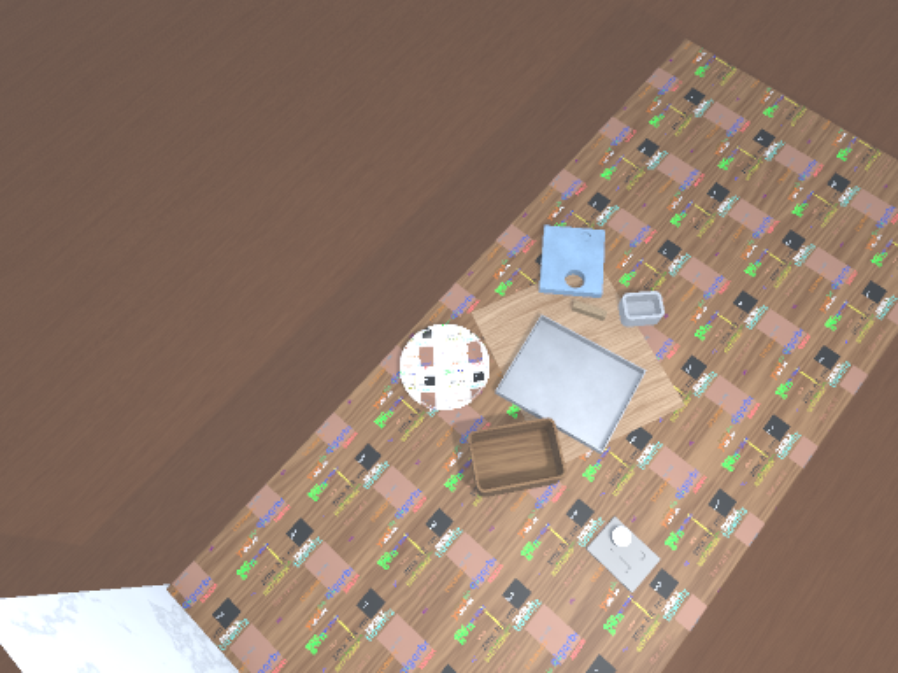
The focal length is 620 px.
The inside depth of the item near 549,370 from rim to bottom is 22 millimeters.
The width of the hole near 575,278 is 39 millimeters.
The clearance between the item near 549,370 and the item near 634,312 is 67 millimeters.
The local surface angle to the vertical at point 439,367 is 90°.
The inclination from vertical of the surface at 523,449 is 90°.
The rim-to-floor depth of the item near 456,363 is 15 millimeters.
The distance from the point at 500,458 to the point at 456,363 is 192 millimeters.
